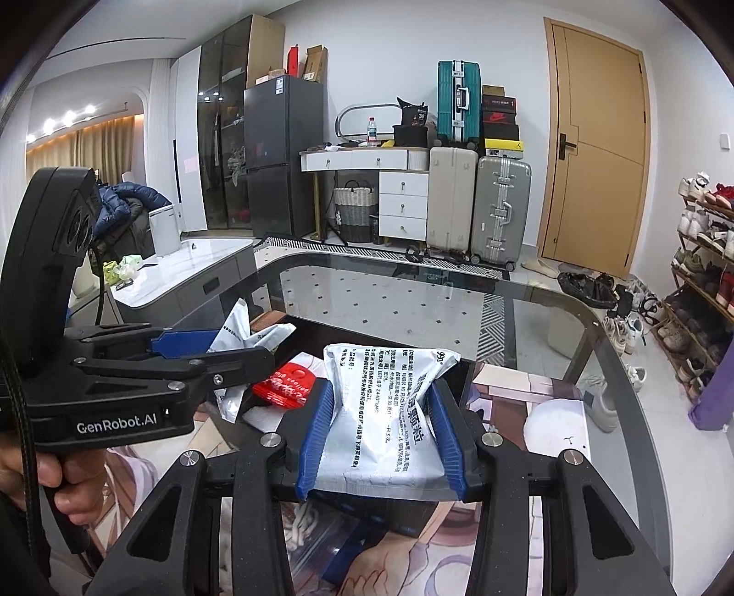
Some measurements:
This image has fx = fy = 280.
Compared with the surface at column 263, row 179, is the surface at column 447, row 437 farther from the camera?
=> no
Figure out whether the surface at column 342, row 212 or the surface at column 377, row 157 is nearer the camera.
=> Comparing the surface at column 377, row 157 and the surface at column 342, row 212, the smaller distance from the camera belongs to the surface at column 377, row 157.
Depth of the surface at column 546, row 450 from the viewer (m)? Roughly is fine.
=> The distance between the lens and the surface at column 546, row 450 is 0.2 meters.
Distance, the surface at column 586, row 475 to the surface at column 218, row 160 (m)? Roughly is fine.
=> The surface at column 586, row 475 and the surface at column 218, row 160 are 3.1 meters apart.
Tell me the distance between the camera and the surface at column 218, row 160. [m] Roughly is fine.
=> The distance between the lens and the surface at column 218, row 160 is 2.1 meters.
